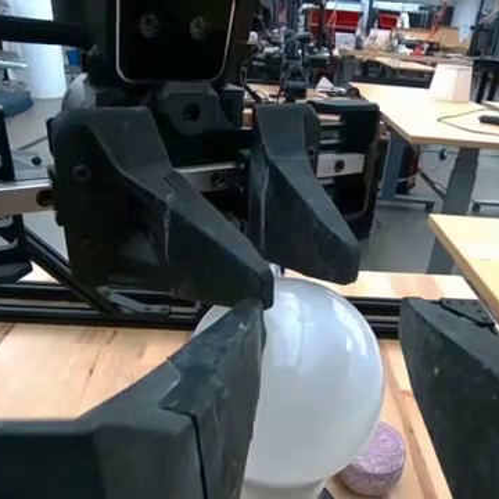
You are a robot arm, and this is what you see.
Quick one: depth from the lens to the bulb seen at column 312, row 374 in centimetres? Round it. 11 centimeters
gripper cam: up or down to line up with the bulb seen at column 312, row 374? down
